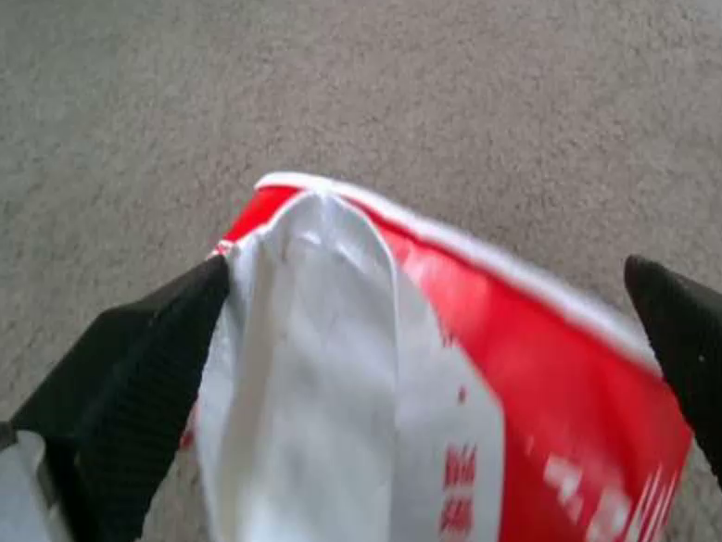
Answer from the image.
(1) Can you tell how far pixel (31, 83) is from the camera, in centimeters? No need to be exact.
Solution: The depth is 23 centimeters.
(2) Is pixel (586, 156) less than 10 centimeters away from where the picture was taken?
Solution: No
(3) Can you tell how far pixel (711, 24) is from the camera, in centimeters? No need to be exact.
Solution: 20 centimeters.
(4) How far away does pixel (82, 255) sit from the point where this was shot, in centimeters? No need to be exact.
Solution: I'd estimate 20 centimeters.
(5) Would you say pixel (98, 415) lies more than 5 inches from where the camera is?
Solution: No
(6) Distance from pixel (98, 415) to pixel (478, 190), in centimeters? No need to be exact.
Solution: I get 15 centimeters.
